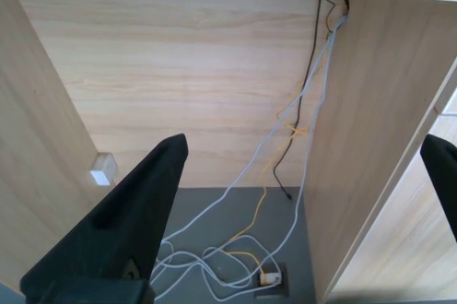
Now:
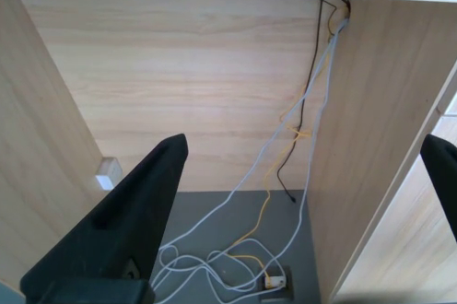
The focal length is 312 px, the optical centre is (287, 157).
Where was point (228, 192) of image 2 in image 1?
[225, 189]
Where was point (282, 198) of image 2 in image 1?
[278, 195]
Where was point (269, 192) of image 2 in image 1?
[265, 189]
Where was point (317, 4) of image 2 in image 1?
[315, 0]
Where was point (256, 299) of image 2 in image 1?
[251, 296]
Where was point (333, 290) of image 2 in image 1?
[327, 287]
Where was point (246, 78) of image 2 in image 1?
[243, 74]
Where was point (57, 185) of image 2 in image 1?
[51, 180]
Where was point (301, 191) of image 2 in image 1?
[297, 188]
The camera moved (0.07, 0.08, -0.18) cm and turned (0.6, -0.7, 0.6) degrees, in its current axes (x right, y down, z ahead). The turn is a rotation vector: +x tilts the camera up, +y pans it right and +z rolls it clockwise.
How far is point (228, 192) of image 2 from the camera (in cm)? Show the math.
Same point in image 1: (225, 189)
Lens distortion: small
Corrected for the turn = (225, 189) rotated by (-0.6, 0.7, -0.6) degrees = (229, 193)
Disparity in x = 229 - 228 = 1 px, too small to triangulate
Estimated depth ≈ 125.1 cm
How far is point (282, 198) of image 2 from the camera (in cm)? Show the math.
Same point in image 1: (278, 195)
Lens distortion: small
Corrected for the turn = (278, 195) rotated by (-0.6, 0.7, -0.6) degrees = (282, 198)
Disparity in x = 282 - 282 = 0 px, too small to triangulate
Estimated depth ≈ 124.3 cm
